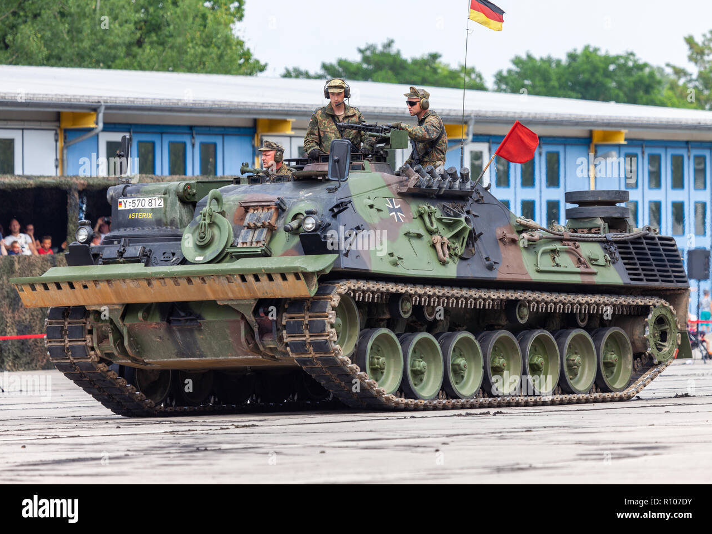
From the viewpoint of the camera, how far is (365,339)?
16406mm

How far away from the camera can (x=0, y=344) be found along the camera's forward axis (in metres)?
27.6

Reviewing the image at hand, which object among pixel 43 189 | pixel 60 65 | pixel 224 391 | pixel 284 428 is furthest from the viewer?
pixel 60 65

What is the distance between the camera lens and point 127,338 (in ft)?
54.7

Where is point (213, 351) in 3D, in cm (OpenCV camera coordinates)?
(-176, 104, 1639)

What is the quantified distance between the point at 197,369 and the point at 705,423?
7.00 meters

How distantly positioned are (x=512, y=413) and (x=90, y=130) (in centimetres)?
1996

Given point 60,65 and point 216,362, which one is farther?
point 60,65

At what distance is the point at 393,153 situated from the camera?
3081cm

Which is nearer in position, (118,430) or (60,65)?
(118,430)

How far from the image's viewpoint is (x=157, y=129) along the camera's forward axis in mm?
34722

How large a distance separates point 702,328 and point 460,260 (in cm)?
2524

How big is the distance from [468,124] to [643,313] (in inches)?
626

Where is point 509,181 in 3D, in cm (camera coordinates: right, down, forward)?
(461, -257, 4006)

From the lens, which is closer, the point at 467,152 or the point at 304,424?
the point at 304,424

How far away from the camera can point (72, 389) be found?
26.2 meters

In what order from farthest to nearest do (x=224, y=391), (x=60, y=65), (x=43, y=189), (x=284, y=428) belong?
(x=60, y=65), (x=43, y=189), (x=224, y=391), (x=284, y=428)

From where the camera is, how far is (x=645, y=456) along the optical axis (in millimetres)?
10952

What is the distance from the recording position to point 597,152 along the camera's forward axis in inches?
1598

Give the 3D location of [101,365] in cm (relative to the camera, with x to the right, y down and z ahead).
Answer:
(-325, 126, 1708)

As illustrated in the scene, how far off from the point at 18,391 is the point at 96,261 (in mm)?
8536

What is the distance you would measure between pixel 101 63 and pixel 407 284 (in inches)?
1766

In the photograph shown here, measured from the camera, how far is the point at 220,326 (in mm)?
16173
